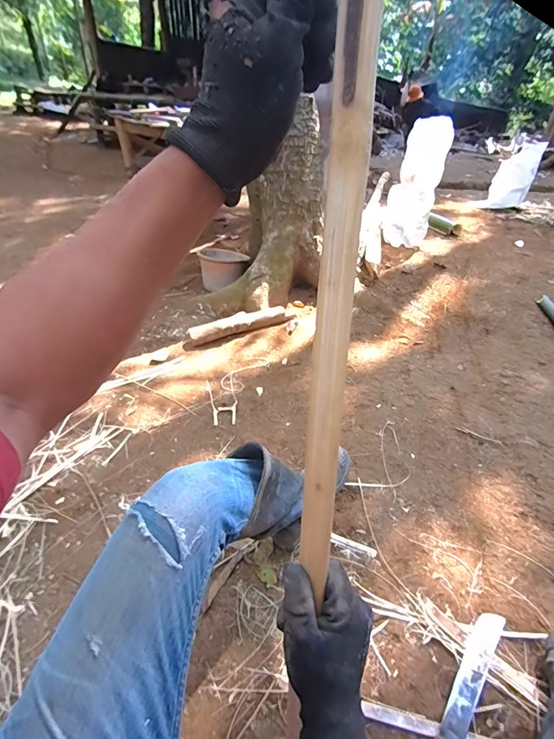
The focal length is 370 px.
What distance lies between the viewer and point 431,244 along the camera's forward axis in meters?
2.142

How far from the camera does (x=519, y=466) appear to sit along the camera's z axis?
911mm

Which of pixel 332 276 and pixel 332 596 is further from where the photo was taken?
pixel 332 596

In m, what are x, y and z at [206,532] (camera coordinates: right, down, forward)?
(-0.082, 0.195, 0.448)

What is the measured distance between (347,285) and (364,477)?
76.1cm

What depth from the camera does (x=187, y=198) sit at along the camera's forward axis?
242 mm

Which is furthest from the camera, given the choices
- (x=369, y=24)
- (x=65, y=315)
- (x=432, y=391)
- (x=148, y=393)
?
(x=148, y=393)

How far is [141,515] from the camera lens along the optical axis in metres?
0.437

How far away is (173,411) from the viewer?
118.0cm

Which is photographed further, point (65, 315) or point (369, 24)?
point (65, 315)

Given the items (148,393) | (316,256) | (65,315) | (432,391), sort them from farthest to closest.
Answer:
(316,256)
(148,393)
(432,391)
(65,315)

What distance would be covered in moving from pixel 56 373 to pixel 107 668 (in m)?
0.314

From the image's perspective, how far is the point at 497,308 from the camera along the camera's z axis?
153.7 cm

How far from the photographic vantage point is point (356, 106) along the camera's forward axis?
0.696 ft

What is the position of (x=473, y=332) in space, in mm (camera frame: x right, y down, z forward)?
(789, -151, 1436)

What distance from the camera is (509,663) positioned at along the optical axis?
1.963ft

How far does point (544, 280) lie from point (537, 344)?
23.55 inches

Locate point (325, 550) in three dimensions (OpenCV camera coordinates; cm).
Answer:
(4.2, 15.2, 31.1)

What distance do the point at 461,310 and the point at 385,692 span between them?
1.398m

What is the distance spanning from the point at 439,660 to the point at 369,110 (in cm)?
78.4

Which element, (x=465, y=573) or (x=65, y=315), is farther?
(x=465, y=573)

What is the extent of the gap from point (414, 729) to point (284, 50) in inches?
31.90

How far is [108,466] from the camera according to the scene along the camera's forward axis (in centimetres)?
102.7
